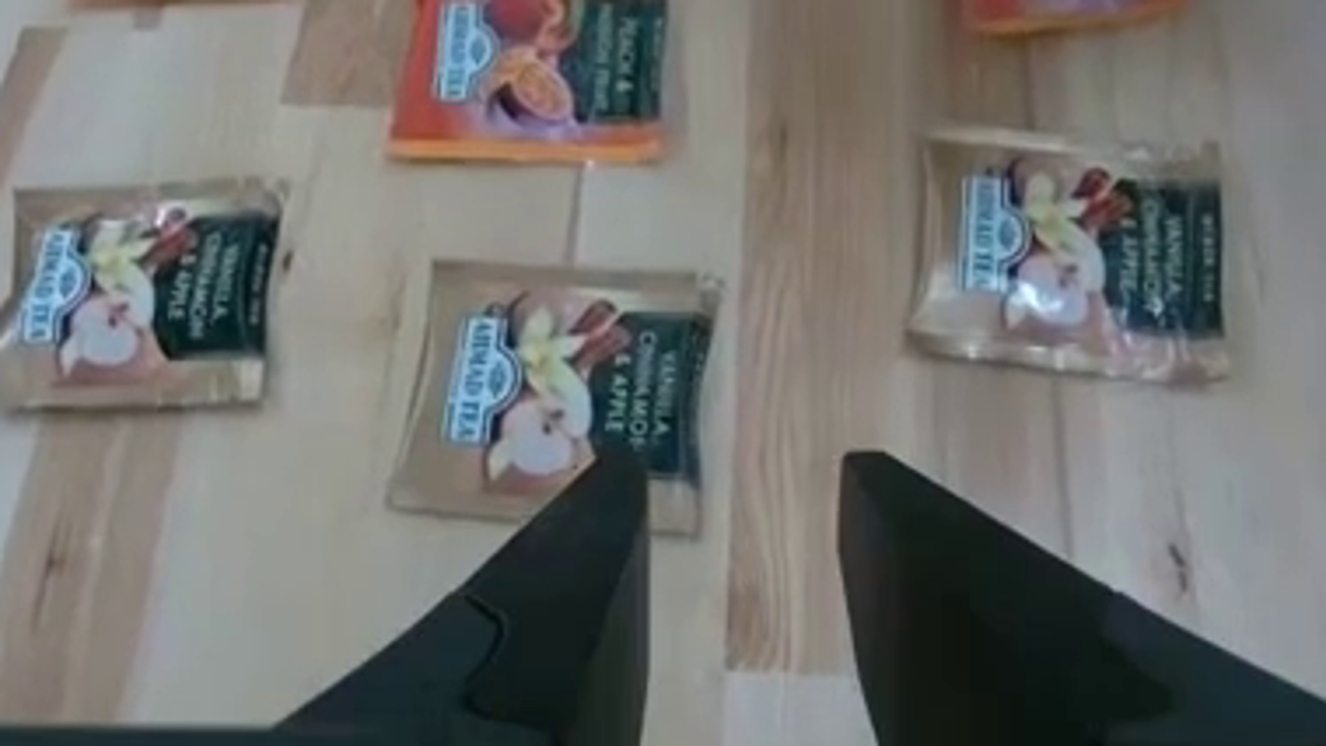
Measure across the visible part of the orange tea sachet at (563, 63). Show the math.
Actual size ≈ 7.2 cm
Edges: (407, 63), (663, 63)
Size in pixels = 663 − 407 = 256 px
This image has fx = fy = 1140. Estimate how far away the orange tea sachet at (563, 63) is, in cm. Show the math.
Distance from the camera = focal length × actual size / size in pixels = 1140 × 7.2 / 256 = 32.1 cm
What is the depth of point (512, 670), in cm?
6.4
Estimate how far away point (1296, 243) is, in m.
0.29
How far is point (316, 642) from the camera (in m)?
0.26
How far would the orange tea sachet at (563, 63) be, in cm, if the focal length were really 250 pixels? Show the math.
Distance from the camera = focal length × actual size / size in pixels = 250 × 7.2 / 256 = 7.0 cm
